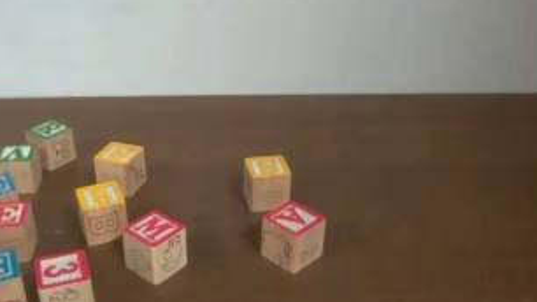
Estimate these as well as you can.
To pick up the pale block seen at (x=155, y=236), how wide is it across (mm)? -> 41 millimeters, roughly.
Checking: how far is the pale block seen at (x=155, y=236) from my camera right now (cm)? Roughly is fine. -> The depth is 36 centimeters.
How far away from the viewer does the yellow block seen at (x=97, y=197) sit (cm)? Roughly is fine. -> Its depth is about 40 centimeters.
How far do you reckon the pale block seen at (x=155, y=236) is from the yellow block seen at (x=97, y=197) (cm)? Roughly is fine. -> About 6 centimeters.
